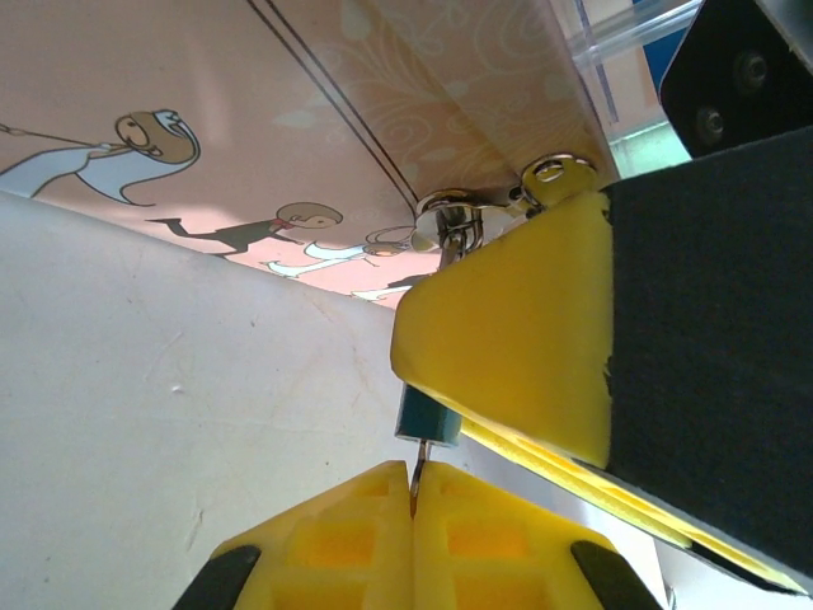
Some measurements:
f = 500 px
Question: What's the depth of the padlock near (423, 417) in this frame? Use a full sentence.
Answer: In camera coordinates, the padlock near (423, 417) has a depth of 8.9 cm.

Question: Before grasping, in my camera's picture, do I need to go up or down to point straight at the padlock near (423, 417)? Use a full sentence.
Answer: Judging by the wrist camera, the tool tip reaches alignment with the padlock near (423, 417) by moving up.

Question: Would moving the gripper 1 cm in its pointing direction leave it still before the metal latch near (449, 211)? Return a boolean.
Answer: true

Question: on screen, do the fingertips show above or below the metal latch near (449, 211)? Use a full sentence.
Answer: The fingertips appear below the metal latch near (449, 211) in the photo.

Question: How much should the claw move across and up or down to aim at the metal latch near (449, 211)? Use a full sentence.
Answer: The gripper is lined up with the metal latch near (449, 211) once it moves 0.6 cm right and 4.8 cm up.

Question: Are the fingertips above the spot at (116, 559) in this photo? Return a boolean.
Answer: True.

